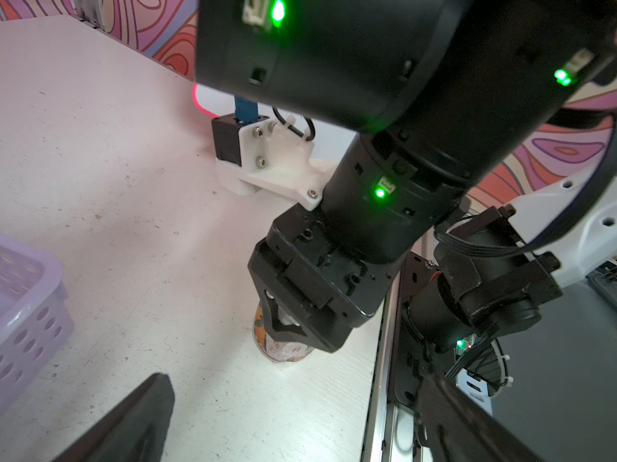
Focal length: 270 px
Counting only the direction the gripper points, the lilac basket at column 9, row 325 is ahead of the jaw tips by 4.0 centimetres.
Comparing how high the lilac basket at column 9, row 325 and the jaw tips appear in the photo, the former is higher.
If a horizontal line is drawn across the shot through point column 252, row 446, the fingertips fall above it.
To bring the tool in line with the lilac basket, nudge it left.
